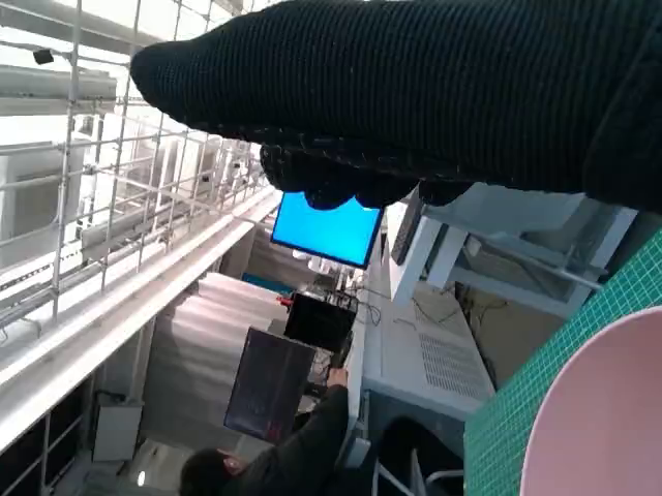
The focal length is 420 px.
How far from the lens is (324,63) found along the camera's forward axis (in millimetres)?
68

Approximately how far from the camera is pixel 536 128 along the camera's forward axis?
6.1 cm

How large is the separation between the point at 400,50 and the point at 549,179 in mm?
31

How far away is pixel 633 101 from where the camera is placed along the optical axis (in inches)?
2.12

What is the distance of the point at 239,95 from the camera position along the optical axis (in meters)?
0.07

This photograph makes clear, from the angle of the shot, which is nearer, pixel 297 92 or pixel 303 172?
pixel 297 92

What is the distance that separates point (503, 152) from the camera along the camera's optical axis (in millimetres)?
64

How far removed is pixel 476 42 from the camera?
61 millimetres

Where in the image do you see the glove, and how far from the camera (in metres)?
(414, 93), 0.065 metres

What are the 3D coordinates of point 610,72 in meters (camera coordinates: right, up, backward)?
(0.037, 0.023, -0.055)

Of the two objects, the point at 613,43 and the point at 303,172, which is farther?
the point at 303,172

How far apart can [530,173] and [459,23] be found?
0.99 inches

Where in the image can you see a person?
(301, 445)

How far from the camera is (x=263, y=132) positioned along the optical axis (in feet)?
0.26

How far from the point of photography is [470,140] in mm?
65

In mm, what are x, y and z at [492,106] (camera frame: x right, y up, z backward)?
(24, 21, -62)
